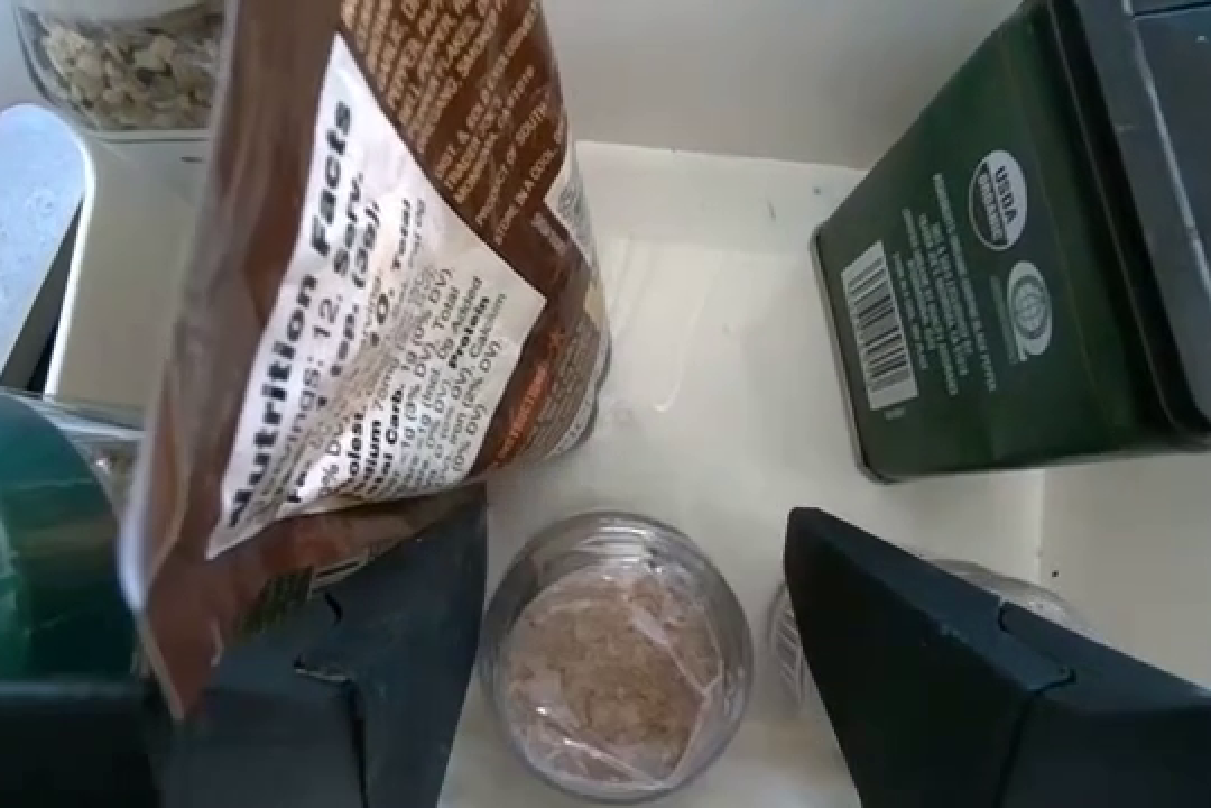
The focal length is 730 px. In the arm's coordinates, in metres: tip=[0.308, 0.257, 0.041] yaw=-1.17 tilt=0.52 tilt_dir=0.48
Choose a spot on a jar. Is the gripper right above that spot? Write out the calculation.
Jar: at (615, 652)
Spot straight below the gripper: (634, 538)
Gap right in the picture ≈ -0.003 m
Gap up in the picture ≈ -0.014 m
Picture right, in the arm's axes = (cos(yaw), sin(yaw)) = (cos(-1.17), sin(-1.17)) = (0.390, -0.921)
Picture up, in the arm's axes = (-sin(yaw), cos(yaw)) = (0.921, 0.390)
Move = gap right × picture right + gap up × picture up = -0.003 × (0.390, -0.921) + (-0.014) × (0.921, 0.390) = (-0.014, -0.003) m
Goal = tip + move = (0.308, 0.257) + (-0.014, -0.003) = (0.294, 0.254) m
Length of the move = √((-0.014)² + (-0.003)²) = 0.014 m
Lined up (within 0.02 m)? 0.014 < 0.02, so yes
